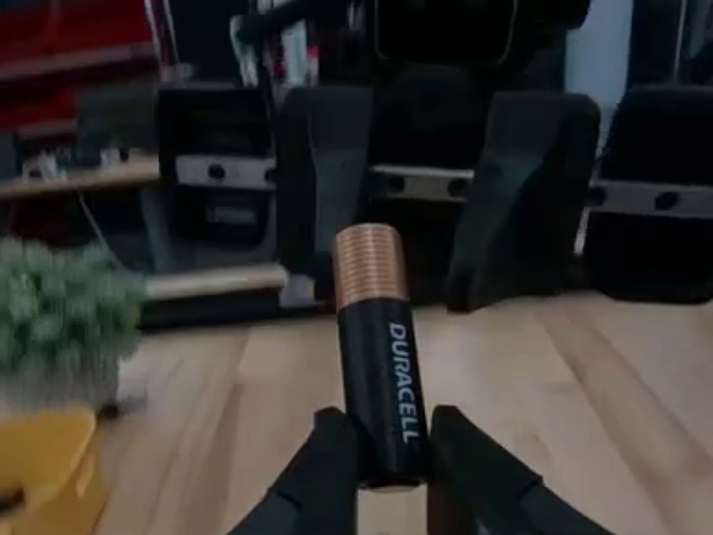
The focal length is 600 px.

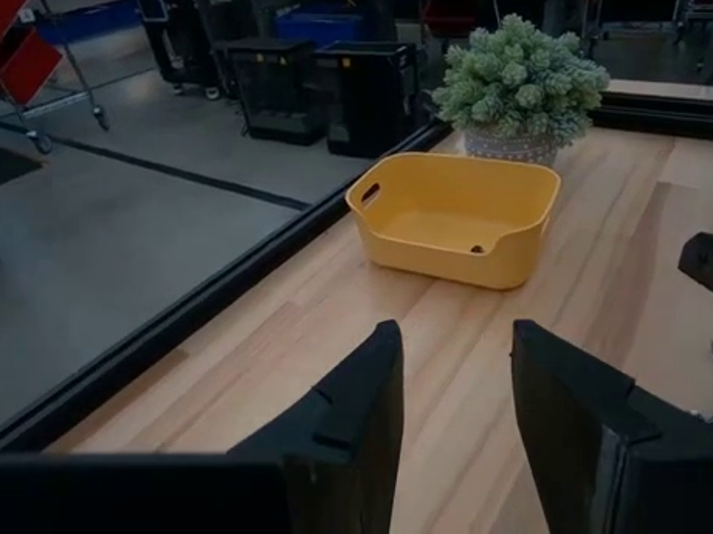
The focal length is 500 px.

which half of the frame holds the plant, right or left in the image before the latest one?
Left
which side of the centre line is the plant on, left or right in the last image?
Right
